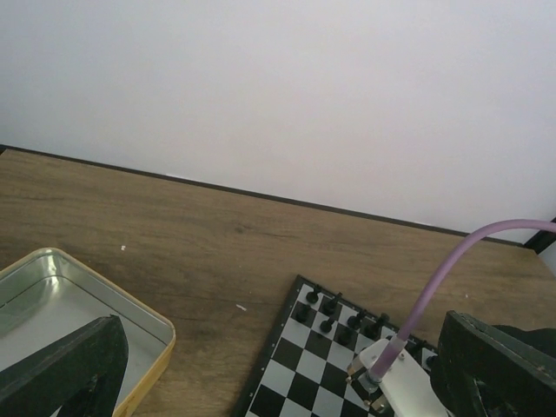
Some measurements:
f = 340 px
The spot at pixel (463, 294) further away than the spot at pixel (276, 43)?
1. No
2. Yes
2
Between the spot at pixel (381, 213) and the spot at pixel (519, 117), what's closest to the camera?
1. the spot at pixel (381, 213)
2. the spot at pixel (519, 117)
2
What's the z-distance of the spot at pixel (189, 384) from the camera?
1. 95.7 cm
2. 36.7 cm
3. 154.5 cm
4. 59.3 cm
2
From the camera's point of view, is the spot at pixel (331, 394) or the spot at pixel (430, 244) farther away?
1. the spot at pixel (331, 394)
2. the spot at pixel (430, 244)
2
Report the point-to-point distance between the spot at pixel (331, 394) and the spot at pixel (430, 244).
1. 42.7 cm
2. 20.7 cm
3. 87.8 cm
1
